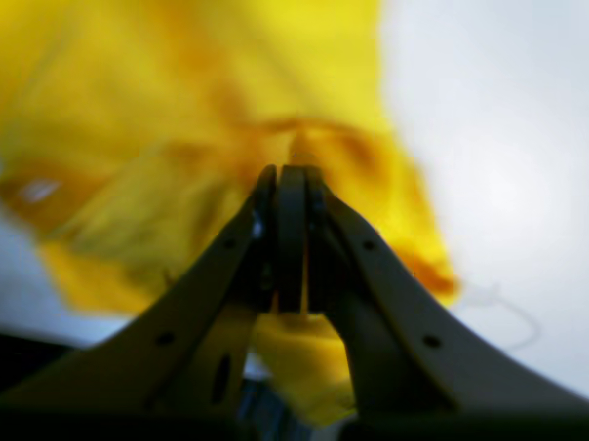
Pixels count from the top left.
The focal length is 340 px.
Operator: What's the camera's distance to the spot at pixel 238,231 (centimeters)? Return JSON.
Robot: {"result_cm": 8.8}
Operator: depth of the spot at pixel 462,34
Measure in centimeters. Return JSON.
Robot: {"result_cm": 12.9}
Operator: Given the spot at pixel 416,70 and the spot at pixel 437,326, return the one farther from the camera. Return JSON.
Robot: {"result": "spot at pixel 416,70"}
